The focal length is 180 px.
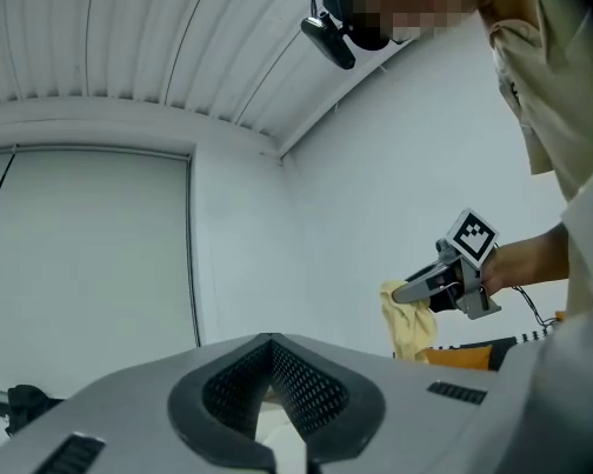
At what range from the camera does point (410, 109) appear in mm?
1153

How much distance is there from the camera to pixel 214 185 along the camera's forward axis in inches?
53.44

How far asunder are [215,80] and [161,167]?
888 mm

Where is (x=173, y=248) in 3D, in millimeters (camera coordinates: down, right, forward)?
(85, -916, 1136)

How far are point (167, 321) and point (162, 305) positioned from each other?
0.121m

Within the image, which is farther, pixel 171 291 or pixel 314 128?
pixel 314 128

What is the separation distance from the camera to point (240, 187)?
1529 millimetres

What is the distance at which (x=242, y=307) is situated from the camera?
3.956 feet

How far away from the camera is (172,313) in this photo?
990 millimetres

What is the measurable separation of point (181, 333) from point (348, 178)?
182.3 cm

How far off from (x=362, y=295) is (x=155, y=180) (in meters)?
1.975

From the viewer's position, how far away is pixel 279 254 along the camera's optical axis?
1582 millimetres

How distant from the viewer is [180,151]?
1310mm

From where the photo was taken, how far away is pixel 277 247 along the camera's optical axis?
1587mm

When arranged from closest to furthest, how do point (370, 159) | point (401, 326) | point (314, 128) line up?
point (401, 326) → point (370, 159) → point (314, 128)

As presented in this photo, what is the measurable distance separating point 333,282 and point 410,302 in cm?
135.9

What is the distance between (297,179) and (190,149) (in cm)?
112.8

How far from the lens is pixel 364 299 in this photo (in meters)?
1.397

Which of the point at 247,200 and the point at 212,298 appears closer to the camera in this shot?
the point at 212,298

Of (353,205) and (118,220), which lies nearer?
(118,220)

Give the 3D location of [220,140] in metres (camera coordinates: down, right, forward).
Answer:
(-0.920, -0.684, 1.456)

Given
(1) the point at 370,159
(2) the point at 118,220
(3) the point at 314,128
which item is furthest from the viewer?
(3) the point at 314,128

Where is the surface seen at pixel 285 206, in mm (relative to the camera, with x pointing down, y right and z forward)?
(-318, -112, 1827)
